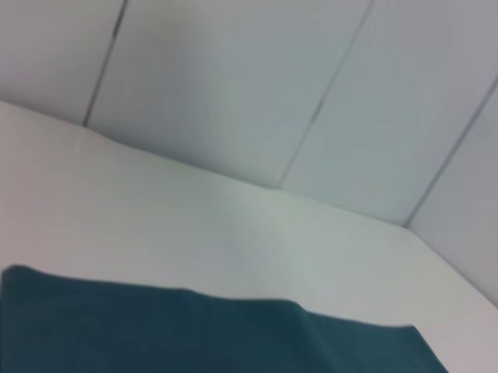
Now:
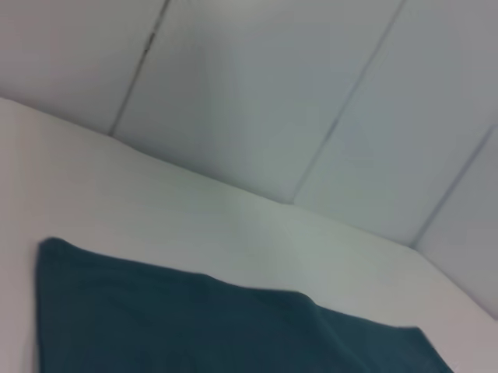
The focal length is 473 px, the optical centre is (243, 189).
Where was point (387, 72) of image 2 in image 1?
[379, 47]
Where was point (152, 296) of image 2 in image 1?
[126, 325]
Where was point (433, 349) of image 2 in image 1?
[428, 348]
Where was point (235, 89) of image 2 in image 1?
[217, 71]
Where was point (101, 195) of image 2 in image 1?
[72, 201]
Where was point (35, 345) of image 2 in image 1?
out of view
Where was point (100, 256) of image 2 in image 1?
[68, 281]
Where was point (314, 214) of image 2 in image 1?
[304, 198]
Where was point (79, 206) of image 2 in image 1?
[46, 218]
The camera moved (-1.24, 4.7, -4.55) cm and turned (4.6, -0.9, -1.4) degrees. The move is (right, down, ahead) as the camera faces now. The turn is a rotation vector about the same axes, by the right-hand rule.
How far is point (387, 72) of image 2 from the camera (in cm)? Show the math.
Same point in image 1: (379, 47)
Lens distortion: small
Without the rotation = (379, 47) rotated by (-4.6, 0.9, 1.4) degrees = (387, 90)
Shift in y = 90 - 72 = 18 px
Pixels from centre = 90 - 189 = -99 px
Depth = (focal length × move down - pixels from centre × move ahead) / shift = (473 × 4.7 - (-99) × (-4.55)) / 18 = (2223.1 - 450.45) / 18 = 1772.65 / 18 = 98.5 cm
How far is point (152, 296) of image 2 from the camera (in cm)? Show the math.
Same point in image 1: (126, 325)
Lens distortion: small
Without the rotation = (126, 325) rotated by (-4.6, 0.9, 1.4) degrees = (127, 364)
Shift in y = 364 - 296 = 68 px
Pixels from centre = 364 - 189 = 175 px
Depth = (focal length × move down - pixels from centre × move ahead) / shift = (473 × 4.7 - 175 × (-4.55)) / 68 = (2223.1 - (-796.25)) / 68 = 3019.35 / 68 = 44.4 cm
